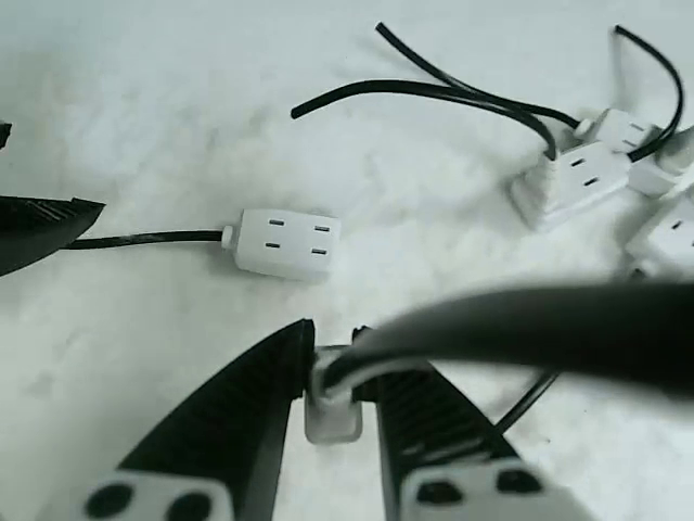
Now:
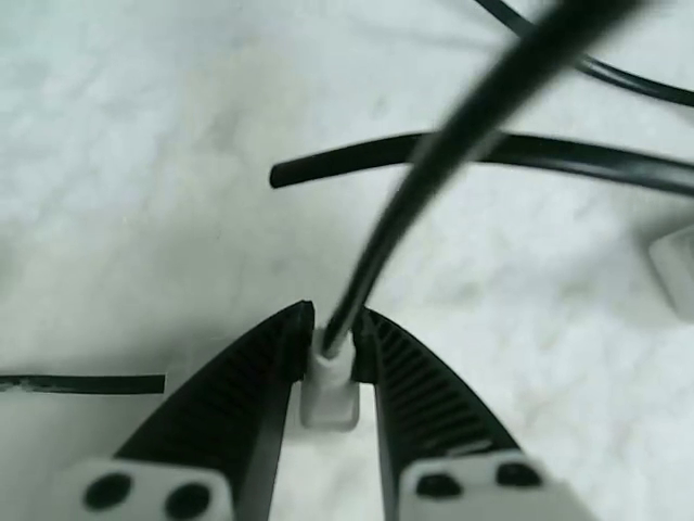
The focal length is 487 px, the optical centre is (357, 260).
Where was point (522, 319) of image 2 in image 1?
[435, 231]
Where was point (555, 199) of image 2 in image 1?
[453, 164]
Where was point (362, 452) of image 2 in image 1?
[339, 308]
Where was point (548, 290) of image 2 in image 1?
[450, 214]
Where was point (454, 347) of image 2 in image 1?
[395, 248]
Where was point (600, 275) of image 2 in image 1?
[481, 205]
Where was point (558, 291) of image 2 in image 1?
[457, 215]
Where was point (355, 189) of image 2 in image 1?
[333, 160]
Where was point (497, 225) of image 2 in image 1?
[419, 179]
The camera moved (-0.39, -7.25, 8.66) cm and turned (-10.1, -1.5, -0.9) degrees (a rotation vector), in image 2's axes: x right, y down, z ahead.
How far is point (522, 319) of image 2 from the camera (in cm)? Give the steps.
In image 1: (435, 231)
Lens distortion: small
Without the rotation = (435, 231) rotated by (10.1, 1.5, 0.9) degrees = (452, 144)
Disparity in y = 144 - 319 = -175 px
Pixels from centre = 144 - 260 = -116 px
Depth = (focal length * move down - pixels from centre * move ahead) / disparity = (487 * (-7.25) - (-116) * 8.66) / (-175) = (-3530.75 - (-1004.56)) / (-175) = -2526.19 / (-175) = 14.4 cm
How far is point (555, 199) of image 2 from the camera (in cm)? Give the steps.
In image 1: (453, 164)
Lens distortion: small
Without the rotation = (453, 164) rotated by (10.1, 1.5, 0.9) degrees = (474, 72)
Disparity in y = 72 - 199 = -127 px
Pixels from centre = 72 - 260 = -188 px
Depth = (focal length * move down - pixels from centre * move ahead) / disparity = (487 * (-7.25) - (-188) * 8.66) / (-127) = (-3530.75 - (-1628.08)) / (-127) = -1902.67 / (-127) = 15.0 cm
